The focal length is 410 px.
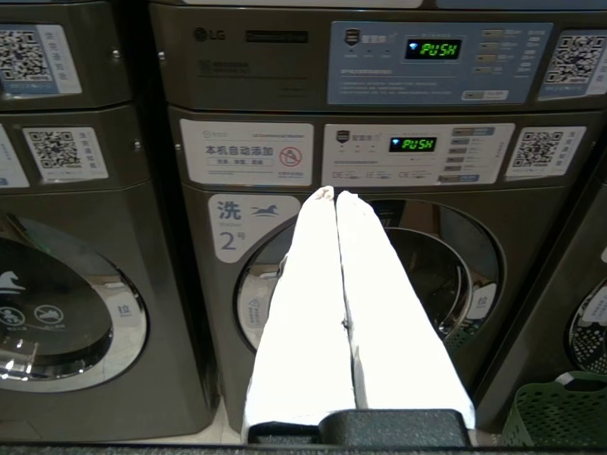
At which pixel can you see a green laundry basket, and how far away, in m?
(593, 414), 1.059 m

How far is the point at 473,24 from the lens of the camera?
0.516 m

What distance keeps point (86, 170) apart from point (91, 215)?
0.087 m

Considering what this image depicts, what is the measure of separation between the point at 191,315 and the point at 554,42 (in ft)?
2.691

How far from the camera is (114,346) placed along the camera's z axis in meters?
0.891

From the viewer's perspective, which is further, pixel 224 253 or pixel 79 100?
pixel 224 253

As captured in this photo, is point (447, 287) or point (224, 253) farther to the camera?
point (447, 287)

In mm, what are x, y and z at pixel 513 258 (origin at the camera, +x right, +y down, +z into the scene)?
(404, 60, 803)

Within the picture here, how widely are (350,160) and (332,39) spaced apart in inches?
6.90

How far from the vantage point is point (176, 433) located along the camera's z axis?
115.6cm

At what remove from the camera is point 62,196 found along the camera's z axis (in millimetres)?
653

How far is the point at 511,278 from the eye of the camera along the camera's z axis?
0.840 metres

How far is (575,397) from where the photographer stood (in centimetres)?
102.8

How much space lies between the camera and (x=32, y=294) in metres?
0.802

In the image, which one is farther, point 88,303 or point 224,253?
point 88,303

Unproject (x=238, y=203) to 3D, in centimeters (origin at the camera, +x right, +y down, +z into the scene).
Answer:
(-10.7, -4.0, 67.4)

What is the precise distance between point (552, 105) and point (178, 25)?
52.4 centimetres

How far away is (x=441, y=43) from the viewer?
1.737 feet
